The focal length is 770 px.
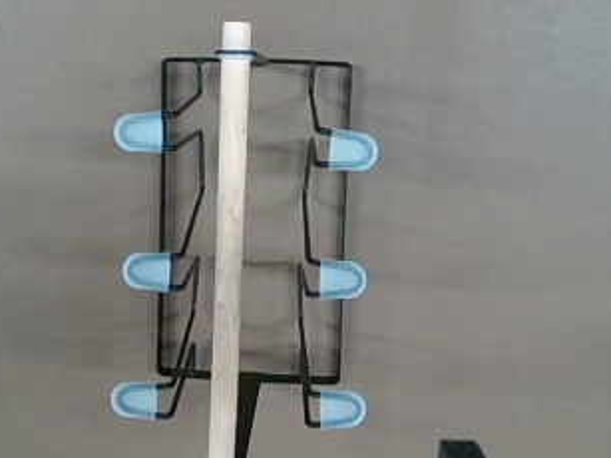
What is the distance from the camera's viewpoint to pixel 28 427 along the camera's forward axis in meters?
0.578

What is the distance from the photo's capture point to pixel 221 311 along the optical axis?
37.9 cm

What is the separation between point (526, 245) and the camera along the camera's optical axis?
549 millimetres

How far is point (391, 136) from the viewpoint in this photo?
1.756 feet

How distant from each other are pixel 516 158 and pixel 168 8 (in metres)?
0.262

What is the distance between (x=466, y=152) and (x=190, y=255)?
208 mm

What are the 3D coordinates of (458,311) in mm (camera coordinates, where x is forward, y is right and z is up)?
(558, 108, -57)

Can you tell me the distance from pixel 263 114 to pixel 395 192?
10.6 cm

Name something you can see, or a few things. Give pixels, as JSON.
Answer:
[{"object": "holder", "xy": [241, 279]}]

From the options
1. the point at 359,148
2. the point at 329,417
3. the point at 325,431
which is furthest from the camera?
the point at 325,431

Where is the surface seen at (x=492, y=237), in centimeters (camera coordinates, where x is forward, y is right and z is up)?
(54.8, 13.0, -0.5)

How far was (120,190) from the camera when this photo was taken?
54.4 centimetres

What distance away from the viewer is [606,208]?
21.40 inches

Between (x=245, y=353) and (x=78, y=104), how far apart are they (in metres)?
0.215

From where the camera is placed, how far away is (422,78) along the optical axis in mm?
528

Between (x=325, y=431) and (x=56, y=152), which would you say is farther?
(x=325, y=431)

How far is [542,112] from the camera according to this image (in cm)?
53.1

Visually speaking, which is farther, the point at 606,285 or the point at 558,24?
the point at 606,285
